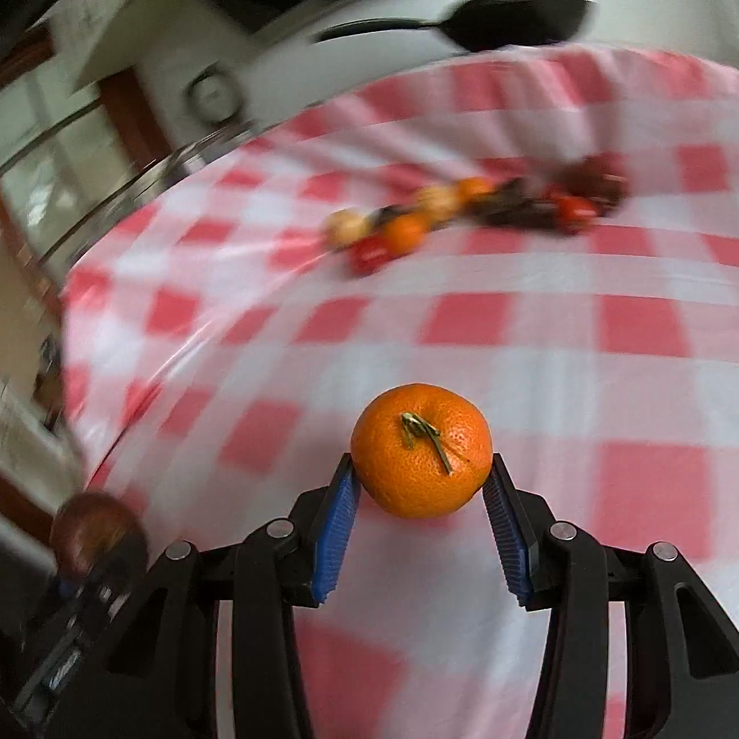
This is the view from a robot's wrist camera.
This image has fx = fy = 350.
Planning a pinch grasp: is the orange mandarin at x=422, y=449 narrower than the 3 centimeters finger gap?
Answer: no
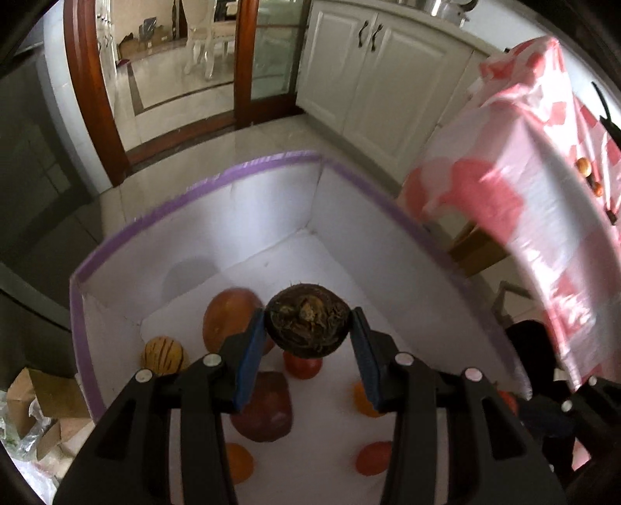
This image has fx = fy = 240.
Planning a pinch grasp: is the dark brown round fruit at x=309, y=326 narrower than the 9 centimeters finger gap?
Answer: yes
